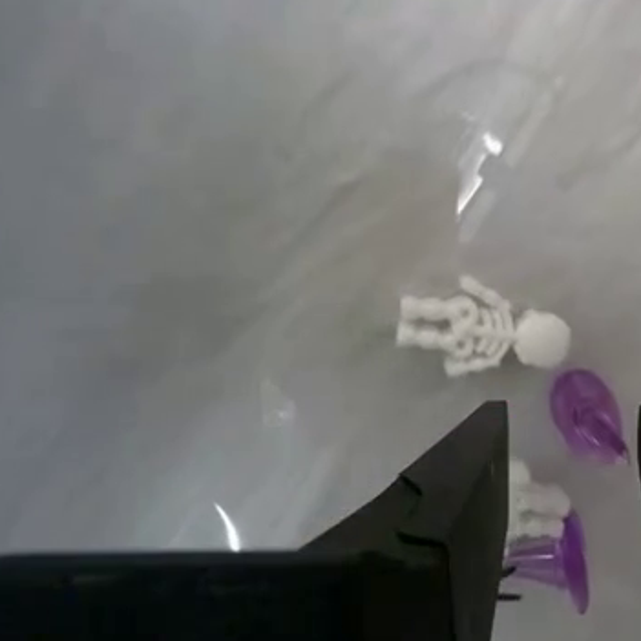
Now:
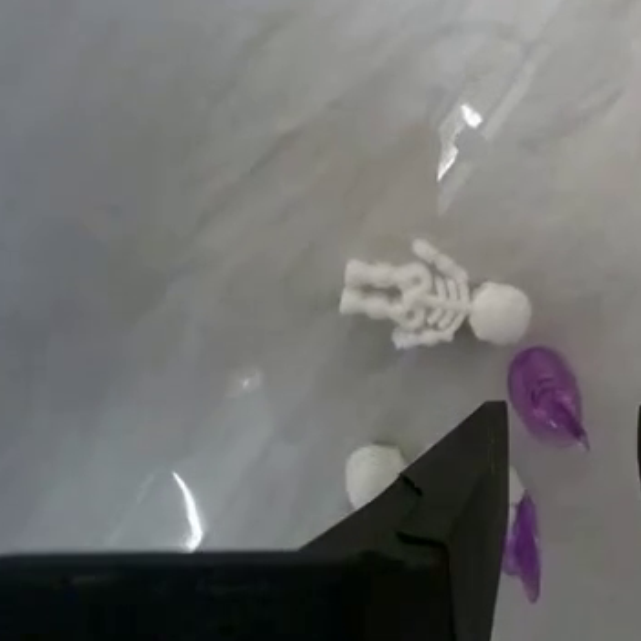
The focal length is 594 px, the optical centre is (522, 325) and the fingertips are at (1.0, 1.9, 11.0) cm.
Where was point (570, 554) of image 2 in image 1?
[617, 567]
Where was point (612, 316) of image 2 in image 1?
out of view
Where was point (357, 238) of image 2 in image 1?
[410, 276]
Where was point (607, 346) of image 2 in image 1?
out of view
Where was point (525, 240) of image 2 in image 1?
[563, 269]
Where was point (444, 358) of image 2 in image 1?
[492, 383]
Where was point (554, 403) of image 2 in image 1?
[595, 421]
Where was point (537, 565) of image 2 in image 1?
[586, 578]
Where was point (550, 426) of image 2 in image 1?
[593, 443]
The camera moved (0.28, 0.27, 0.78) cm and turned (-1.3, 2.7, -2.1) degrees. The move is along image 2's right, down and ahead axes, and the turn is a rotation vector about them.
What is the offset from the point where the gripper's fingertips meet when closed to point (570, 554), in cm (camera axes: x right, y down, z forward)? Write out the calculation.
Same point in image 1: (617, 567)
Lens distortion: small
Without the rotation = (617, 567) rotated by (1.3, -2.7, 2.1) degrees = (579, 553)
Shift in x = 579 − 570 = 9 px, too small to triangulate
Depth by eye ≈ 14.1 cm
Right of the camera = (x − centre x) × depth / focal length = (570 − 522) × 14.1 / 594 = 1.1 cm
Down from the camera = (y − centre y) × depth / focal length = (554 − 325) × 14.1 / 594 = 5.4 cm
From the fingertips = (right, down, depth) − fingertips = (1.1, 5.4, 14.1) − (1.0, 1.9, 11.0) = (0.1, 3.5, 3.1) cm
Between the fingers? no
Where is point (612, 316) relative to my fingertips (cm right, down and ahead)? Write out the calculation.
Same point in image 1: out of view, so can't triangulate
Depth by eye ≈ 13.0 cm
Right of the camera = (x − centre x) × depth / focal length = (612 − 522) × 13.0 / 594 = 2.0 cm
Down from the camera = (y − centre y) × depth / focal length = (316 − 325) × 13.0 / 594 = -0.2 cm
From the fingertips = (right, down, depth) − fingertips = (2.0, -0.2, 13.0) − (1.0, 1.9, 11.0) = (1.0, -2.1, 2.0) cm
Between the fingers? no
